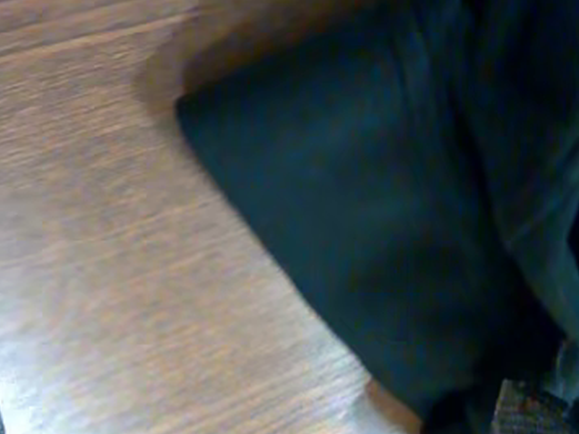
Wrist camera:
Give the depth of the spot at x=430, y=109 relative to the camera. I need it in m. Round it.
0.16 metres.
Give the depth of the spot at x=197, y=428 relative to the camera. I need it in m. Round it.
0.20 metres.
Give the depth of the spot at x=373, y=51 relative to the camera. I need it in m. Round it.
0.15 metres.
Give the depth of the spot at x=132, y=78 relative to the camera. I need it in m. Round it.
0.14 metres.
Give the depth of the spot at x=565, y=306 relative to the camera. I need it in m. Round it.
0.16 metres.
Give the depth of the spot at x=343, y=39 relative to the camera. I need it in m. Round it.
0.14 metres.
